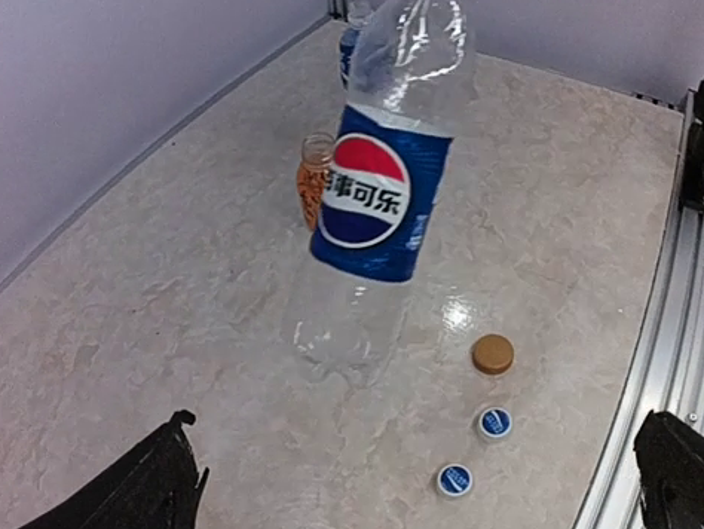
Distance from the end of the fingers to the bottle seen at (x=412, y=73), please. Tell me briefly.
Looks like 17.1 cm.

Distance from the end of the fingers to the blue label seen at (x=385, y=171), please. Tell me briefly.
Looks like 15.7 cm.

